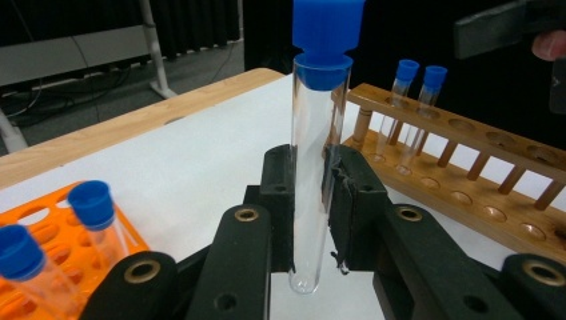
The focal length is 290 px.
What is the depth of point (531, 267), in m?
0.057
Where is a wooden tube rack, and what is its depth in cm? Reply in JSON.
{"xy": [517, 219], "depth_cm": 26.6}
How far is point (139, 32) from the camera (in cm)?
152.7
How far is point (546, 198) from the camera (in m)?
0.268
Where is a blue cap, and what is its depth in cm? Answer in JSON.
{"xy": [22, 256], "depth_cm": 10.7}
